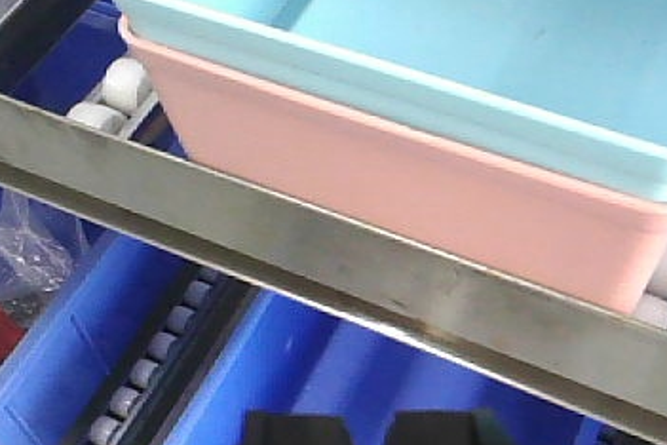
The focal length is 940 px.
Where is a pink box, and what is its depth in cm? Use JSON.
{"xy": [590, 242], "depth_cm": 34.7}
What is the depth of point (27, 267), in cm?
94.0
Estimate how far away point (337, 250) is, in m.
0.436
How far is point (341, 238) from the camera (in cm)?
43.1
